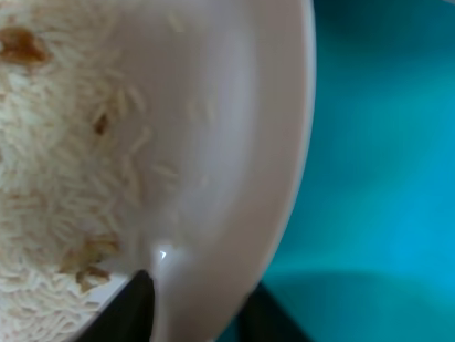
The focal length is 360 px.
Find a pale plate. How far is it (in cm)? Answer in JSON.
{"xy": [233, 66], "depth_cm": 8.2}
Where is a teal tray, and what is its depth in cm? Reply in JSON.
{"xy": [408, 276], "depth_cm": 10.8}
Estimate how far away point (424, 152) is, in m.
0.094
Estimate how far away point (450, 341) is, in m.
0.115
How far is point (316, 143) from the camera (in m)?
0.094
